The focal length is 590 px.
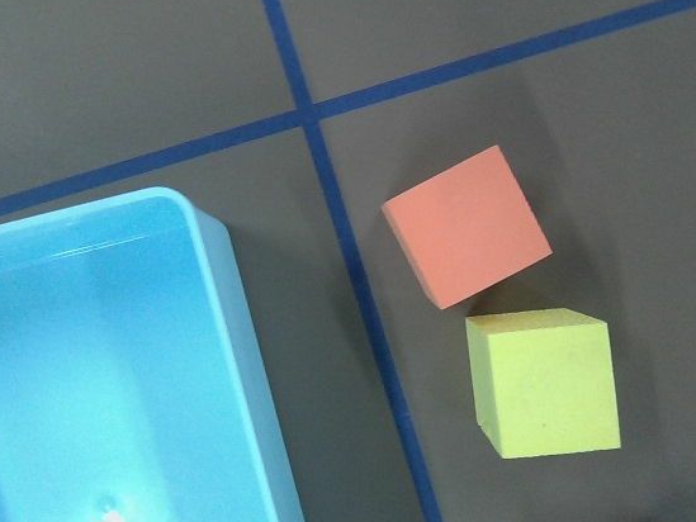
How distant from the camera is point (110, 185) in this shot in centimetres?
35.0

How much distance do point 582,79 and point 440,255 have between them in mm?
148

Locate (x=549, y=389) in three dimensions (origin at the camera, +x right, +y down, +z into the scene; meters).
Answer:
(0.101, 0.065, 0.296)

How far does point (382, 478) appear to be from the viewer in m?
0.36

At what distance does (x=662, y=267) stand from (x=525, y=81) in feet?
0.45

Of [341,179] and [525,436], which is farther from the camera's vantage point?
[341,179]

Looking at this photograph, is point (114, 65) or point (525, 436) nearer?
point (525, 436)

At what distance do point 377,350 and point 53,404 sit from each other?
19.7 centimetres

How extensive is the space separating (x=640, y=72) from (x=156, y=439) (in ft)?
1.19

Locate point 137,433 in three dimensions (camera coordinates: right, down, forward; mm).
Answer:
(-126, 104, 357)

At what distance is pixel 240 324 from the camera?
302 millimetres

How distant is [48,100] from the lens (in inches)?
13.62

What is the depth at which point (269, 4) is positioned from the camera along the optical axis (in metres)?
0.34

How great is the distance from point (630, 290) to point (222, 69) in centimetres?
27.6

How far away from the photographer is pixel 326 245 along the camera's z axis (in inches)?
13.80

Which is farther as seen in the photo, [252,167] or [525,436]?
[252,167]

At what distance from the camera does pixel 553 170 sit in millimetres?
347

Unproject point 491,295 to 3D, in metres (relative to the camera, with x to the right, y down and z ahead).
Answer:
(0.086, 0.021, 0.352)

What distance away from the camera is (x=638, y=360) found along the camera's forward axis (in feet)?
1.16

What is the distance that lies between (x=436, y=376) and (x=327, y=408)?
6.8 cm

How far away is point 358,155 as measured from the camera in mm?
347
